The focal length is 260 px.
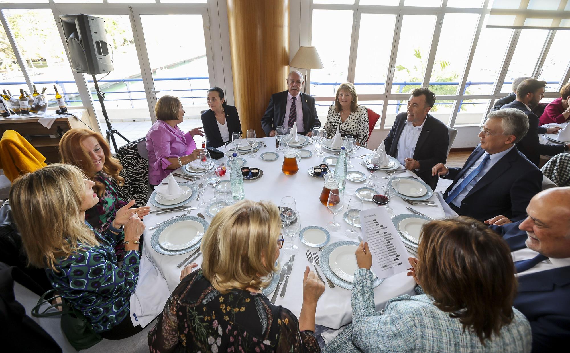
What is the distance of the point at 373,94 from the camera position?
4535 mm

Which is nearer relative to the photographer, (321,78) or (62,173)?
(62,173)

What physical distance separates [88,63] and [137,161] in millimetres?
2035

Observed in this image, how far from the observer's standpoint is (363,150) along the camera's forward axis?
2.51 m

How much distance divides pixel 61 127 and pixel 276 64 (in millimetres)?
3403

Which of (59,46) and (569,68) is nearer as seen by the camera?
(59,46)

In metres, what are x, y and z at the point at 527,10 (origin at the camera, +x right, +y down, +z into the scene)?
(3.81, -2.61, 4.02)

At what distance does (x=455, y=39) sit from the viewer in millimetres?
4297

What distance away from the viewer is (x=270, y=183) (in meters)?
1.88

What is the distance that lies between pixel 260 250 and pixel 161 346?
1.67 feet

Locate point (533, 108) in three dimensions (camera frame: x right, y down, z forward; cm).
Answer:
(339, -93, 349)

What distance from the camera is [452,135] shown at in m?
2.87

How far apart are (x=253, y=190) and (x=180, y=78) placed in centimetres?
601

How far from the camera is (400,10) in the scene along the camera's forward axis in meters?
3.98

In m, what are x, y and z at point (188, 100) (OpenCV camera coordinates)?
(-2.72, -2.17, 7.26)

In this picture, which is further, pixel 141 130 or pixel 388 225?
pixel 141 130

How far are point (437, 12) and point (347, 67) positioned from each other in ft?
5.13

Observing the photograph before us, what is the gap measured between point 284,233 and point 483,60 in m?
5.29

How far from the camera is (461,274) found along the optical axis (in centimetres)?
77

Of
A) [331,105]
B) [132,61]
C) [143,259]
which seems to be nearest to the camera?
[143,259]

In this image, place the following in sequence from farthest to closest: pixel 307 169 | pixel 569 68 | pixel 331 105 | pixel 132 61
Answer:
pixel 569 68
pixel 132 61
pixel 331 105
pixel 307 169

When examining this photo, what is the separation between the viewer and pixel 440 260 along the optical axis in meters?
0.83

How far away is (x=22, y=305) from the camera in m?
1.09
